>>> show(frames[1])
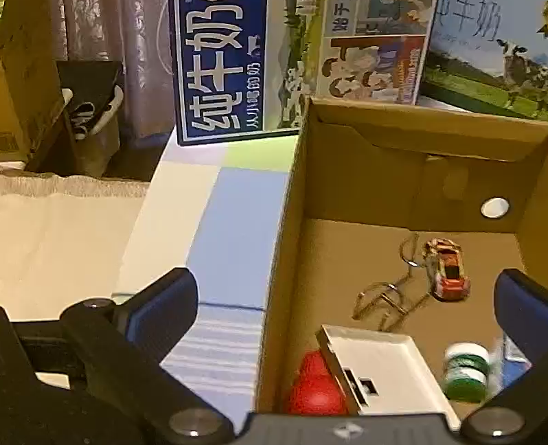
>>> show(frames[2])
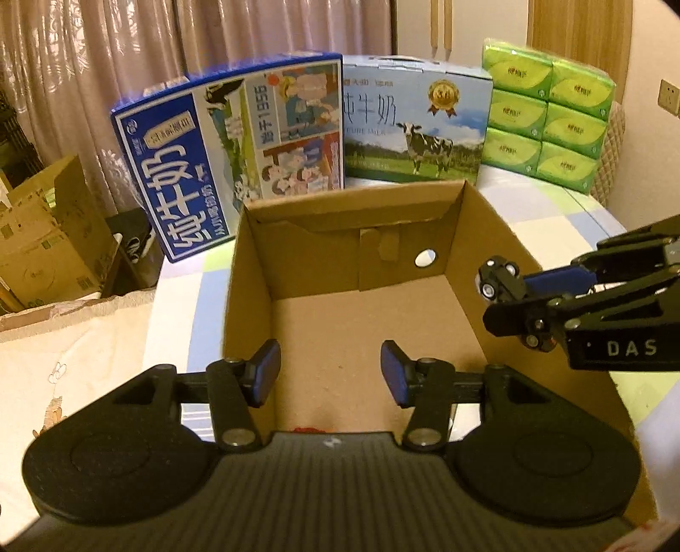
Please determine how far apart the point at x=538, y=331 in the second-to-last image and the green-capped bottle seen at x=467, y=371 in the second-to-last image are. 0.240 m
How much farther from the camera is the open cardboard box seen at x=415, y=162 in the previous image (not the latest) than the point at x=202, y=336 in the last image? 0.091 m
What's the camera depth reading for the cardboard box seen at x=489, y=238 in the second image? 0.252 m
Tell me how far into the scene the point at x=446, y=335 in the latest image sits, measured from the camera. 0.303 m
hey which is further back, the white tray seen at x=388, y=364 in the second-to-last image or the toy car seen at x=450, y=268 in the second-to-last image the toy car
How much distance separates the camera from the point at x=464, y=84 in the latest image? 0.362 m
